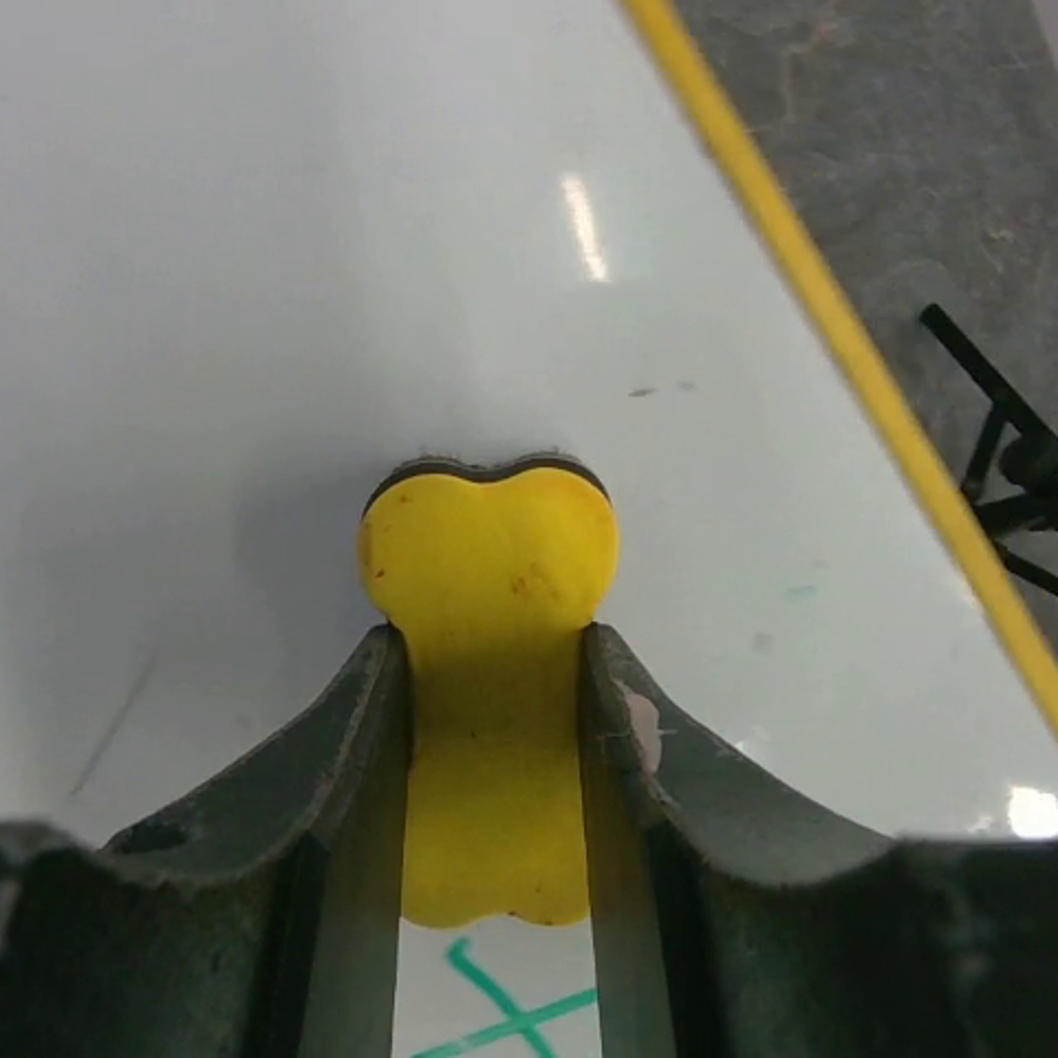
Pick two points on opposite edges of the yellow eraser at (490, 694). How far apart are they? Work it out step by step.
Real span ≈ 7.0 cm
Endpoints: (486, 473), (495, 916)
Apparent span = sqrt((495 - 486)^2 + (916 - 473)^2) = 443 px
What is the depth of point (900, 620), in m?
0.14
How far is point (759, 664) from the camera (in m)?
0.14
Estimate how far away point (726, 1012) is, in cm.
5.8
